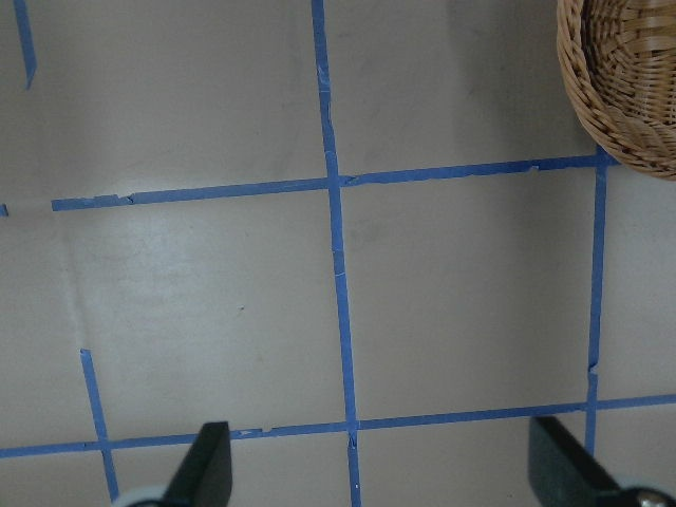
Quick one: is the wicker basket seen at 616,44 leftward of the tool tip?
no

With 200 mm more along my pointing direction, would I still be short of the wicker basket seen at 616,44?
yes

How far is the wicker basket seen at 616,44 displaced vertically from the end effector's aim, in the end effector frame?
200 mm up

